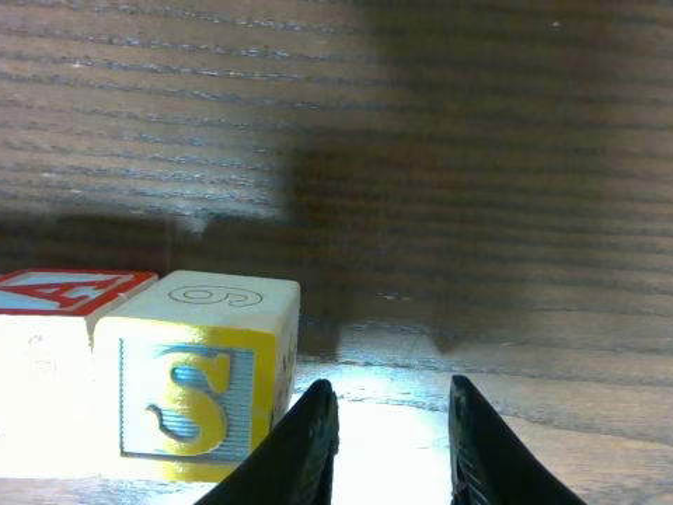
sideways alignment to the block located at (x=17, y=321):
Left by 6.0 centimetres.
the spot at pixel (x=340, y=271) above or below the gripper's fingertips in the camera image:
Above.
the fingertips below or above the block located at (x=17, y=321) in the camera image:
Below.
